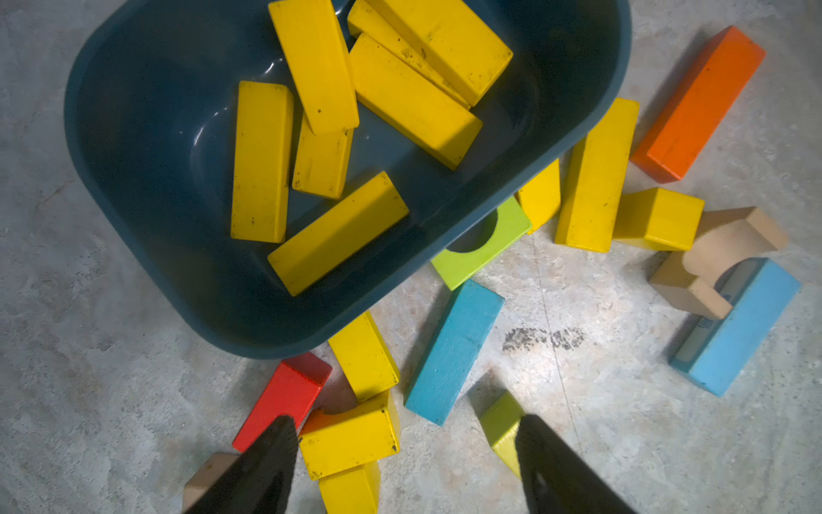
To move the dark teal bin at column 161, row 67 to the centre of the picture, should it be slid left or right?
Right
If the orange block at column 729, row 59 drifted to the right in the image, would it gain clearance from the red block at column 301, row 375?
Yes
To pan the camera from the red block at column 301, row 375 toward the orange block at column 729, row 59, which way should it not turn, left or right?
Left
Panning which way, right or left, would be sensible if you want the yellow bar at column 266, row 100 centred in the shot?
Left
